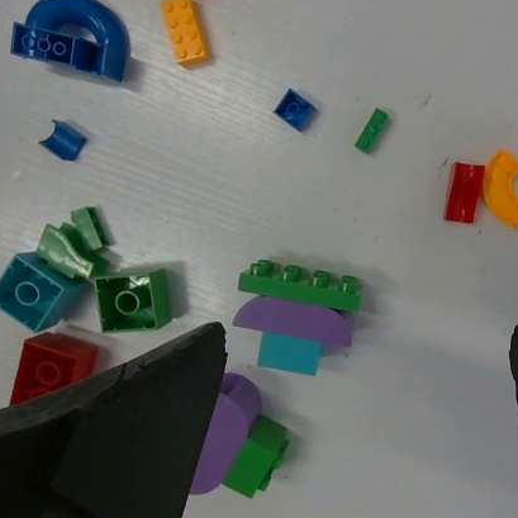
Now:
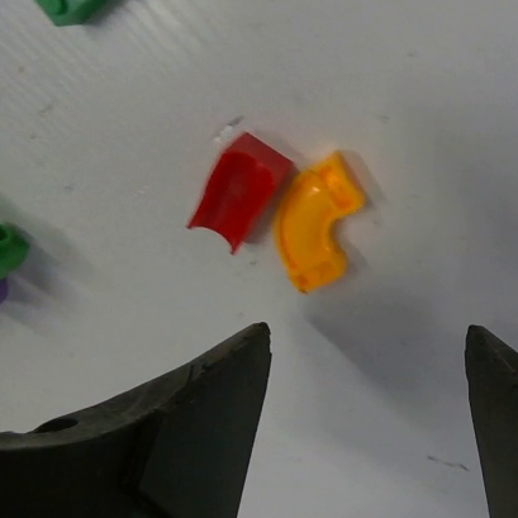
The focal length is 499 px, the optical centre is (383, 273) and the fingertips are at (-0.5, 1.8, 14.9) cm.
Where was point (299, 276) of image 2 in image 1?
[508, 219]
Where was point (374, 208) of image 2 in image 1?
out of view
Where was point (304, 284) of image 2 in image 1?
[512, 221]
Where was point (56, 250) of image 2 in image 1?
[376, 281]
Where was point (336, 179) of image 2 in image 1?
[503, 160]
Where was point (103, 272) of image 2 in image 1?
[403, 281]
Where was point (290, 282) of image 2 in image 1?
[504, 225]
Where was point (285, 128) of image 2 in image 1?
[470, 152]
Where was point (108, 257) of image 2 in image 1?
[404, 270]
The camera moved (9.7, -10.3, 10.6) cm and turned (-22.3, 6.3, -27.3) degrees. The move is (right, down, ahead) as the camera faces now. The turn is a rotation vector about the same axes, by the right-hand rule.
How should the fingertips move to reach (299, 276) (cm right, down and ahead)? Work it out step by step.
Match in image 1: (508, 219)
Lens distortion: small
Without the rotation = (508, 219) rotated by (22.3, -6.3, 27.3) degrees = (522, 74)
Shift in x = 522 − 299 = 223 px
Pixels from centre = 522 − 383 = 139 px
Depth = (focal length × move right − pixels from centre × move ahead) / shift = (499 × 9.7 − 139 × 10.6) / 223 = (4840.3 − 1473.4) / 223 = 3366.9 / 223 = 15.1 cm
Right of the camera = (x − centre x) × depth / focal length = (299 − 383) × 15.1 / 499 = -2.5 cm
Down from the camera = (y − centre y) × depth / focal length = (276 − 273) × 15.1 / 499 = 0.1 cm
Offset = (right, down, depth) − fingertips = (-2.5, 0.1, 15.1) − (-0.5, 1.8, 14.9) = (-2.0, -1.7, 0.2) cm
Between the fingers? maybe
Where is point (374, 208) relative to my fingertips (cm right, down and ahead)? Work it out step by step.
Match in image 1: out of view, so can't triangulate
Estimated depth ≈ 14.7 cm
Right of the camera = (x − centre x) × depth / focal length = (374 − 383) × 14.7 / 499 = -0.3 cm
Down from the camera = (y − centre y) × depth / focal length = (208 − 273) × 14.7 / 499 = -1.9 cm
Offset = (right, down, depth) − fingertips = (-0.3, -1.9, 14.7) − (-0.5, 1.8, 14.9) = (0.2, -3.7, -0.2) cm
Between the fingers? no
